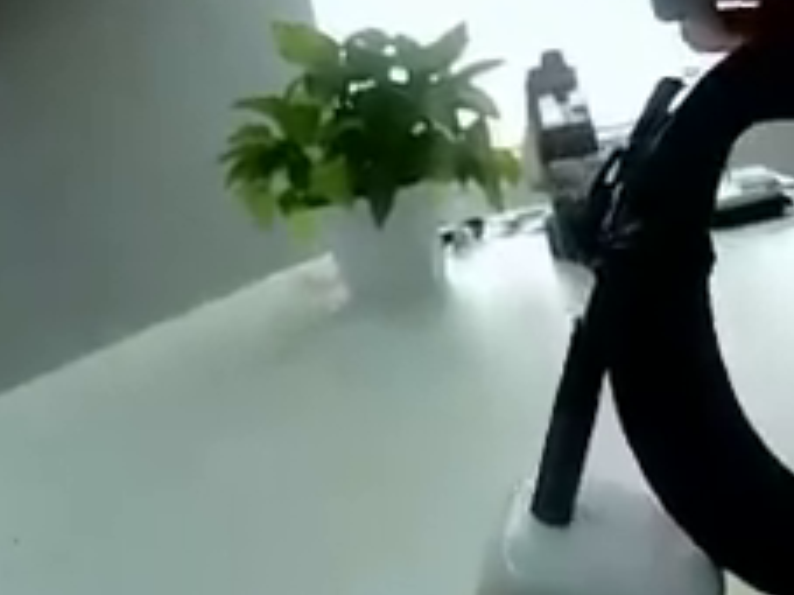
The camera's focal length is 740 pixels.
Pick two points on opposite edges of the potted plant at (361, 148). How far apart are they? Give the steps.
True span ~ 30.4 cm
Edges: (305, 228), (445, 32)
Span in pixels = sqrt((445 - 305)**2 + (228 - 32)**2) = 241 px
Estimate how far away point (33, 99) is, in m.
2.525
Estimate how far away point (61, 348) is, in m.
2.771
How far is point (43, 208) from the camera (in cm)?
262.5
